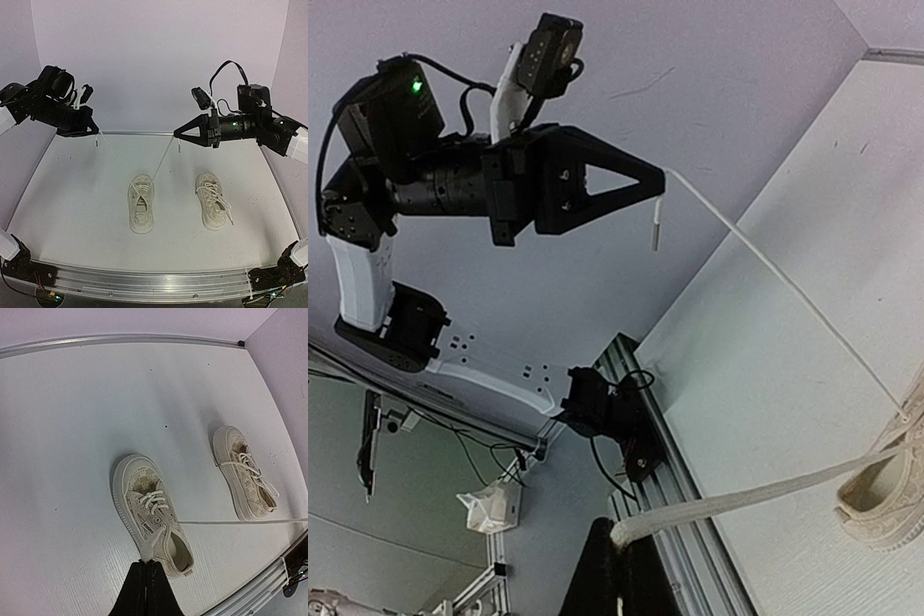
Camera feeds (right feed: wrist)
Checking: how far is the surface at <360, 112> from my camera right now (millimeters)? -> Roughly 244 millimeters
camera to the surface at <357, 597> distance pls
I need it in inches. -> Roughly 59.1 inches
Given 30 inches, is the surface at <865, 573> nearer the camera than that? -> Yes
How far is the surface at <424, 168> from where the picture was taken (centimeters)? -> Roughly 29.1 centimeters
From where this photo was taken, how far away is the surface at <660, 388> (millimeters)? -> Roughly 714 millimeters
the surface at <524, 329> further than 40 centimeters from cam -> Yes
